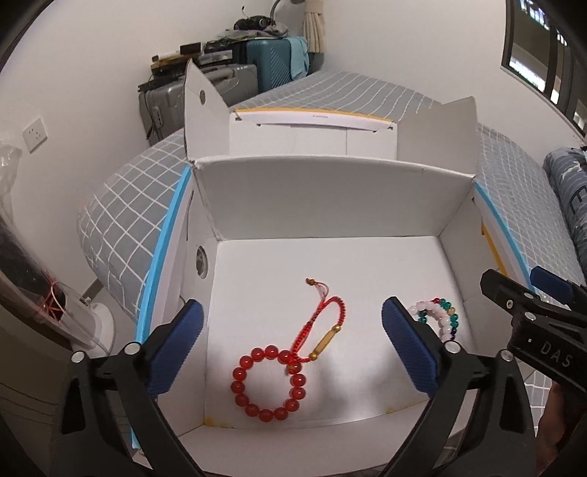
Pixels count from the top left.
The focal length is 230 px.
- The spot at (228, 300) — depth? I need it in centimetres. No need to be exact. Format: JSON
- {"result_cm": 23}
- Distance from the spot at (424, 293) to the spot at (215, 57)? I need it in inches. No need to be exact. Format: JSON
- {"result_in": 39}
